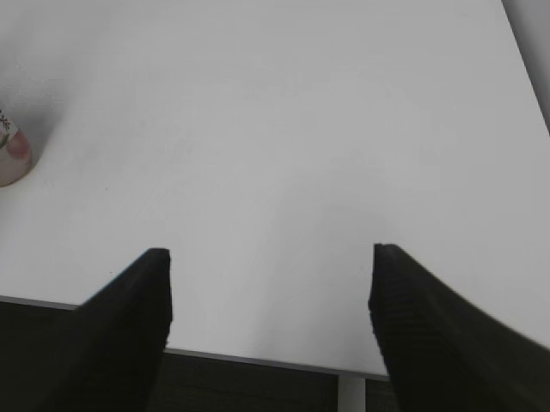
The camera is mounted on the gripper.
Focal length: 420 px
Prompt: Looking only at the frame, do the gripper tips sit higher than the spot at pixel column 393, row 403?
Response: Yes.

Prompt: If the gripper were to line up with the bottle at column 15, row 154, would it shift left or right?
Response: Left.

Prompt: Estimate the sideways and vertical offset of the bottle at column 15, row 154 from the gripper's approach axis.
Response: Left: 0.230 m, down: 0.057 m.

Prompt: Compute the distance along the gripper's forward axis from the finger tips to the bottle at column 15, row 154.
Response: Approximately 0.274 m.

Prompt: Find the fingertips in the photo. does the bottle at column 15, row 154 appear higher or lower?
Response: Higher.

